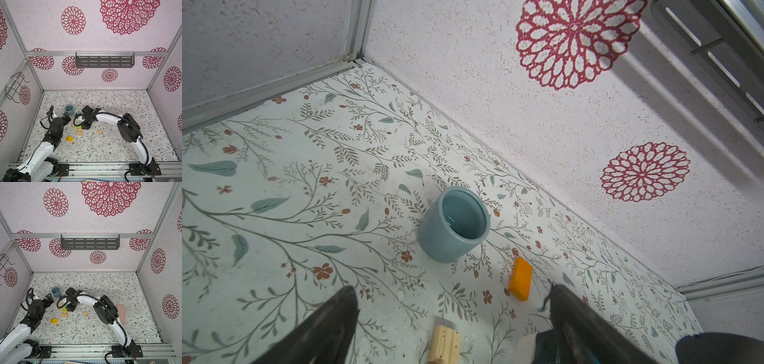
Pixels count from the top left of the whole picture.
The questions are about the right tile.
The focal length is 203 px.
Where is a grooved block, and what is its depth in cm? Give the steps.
Location: (445, 343)
Opposite edges: (430, 343), (460, 347)
Size in the image = √((460 - 430)² + (347 - 343)²) = 30 px
Real size ≈ 3.3 cm
Depth = focal length × real size / size in the image = 203 × 3.3 / 30 = 22.3 cm
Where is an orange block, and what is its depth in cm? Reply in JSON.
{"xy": [520, 279], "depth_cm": 31.9}
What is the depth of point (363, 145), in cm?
32.7
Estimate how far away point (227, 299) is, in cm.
16.7
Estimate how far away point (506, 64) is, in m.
0.448
